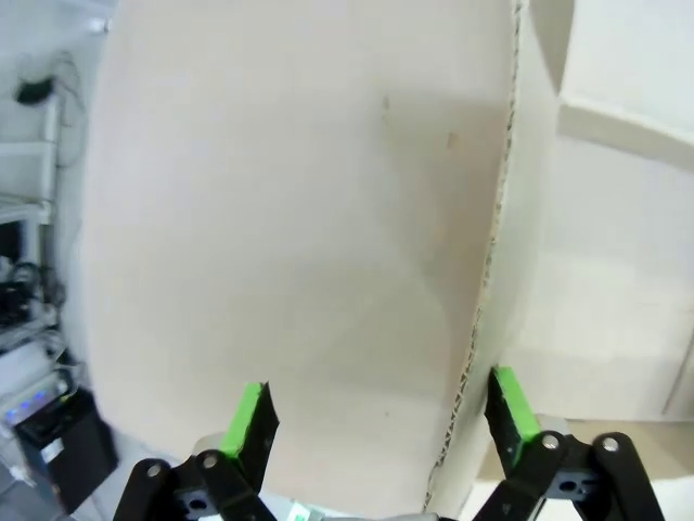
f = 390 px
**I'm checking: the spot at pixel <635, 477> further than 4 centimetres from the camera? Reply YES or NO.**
YES

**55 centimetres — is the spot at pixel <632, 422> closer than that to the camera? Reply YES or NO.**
YES

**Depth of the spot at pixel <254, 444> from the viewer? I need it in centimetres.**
11.1 centimetres

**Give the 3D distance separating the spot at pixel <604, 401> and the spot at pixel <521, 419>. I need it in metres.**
0.255 metres

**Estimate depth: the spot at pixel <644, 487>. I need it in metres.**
0.067 metres

